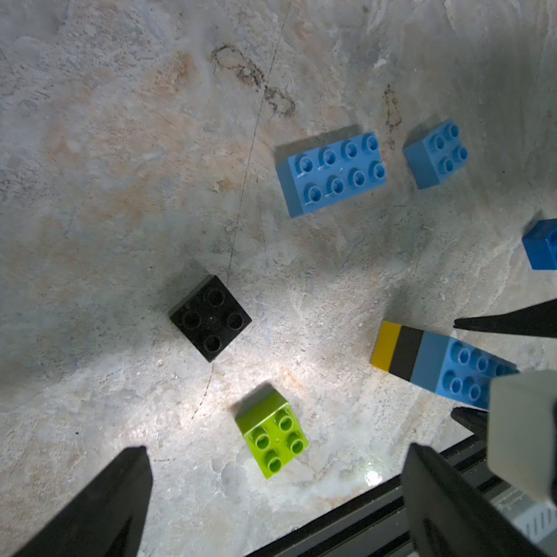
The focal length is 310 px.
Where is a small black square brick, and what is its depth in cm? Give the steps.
Location: (208, 316)
Opposite edges: (190, 294), (231, 340)
Apparent span = sqrt((231 - 190)**2 + (340 - 294)**2) = 62 px
Physical span ~ 3.2 cm
Depth = focal length * physical span / apparent span = 310 * 3.2 / 62 = 16.0 cm
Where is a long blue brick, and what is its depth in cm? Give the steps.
Location: (338, 171)
Opposite edges: (282, 190), (381, 159)
Apparent span = sqrt((381 - 282)**2 + (190 - 159)**2) = 104 px
Physical span ~ 6.6 cm
Depth = focal length * physical span / apparent span = 310 * 6.6 / 104 = 19.7 cm
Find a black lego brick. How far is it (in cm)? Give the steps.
Location: (412, 335)
Opposite edges: (399, 376), (412, 328)
Apparent span = sqrt((412 - 399)**2 + (376 - 328)**2) = 50 px
Physical span ~ 3.1 cm
Depth = focal length * physical span / apparent span = 310 * 3.1 / 50 = 19.2 cm
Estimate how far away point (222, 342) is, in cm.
16.4
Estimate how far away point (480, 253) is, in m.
0.26
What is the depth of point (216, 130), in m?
0.18
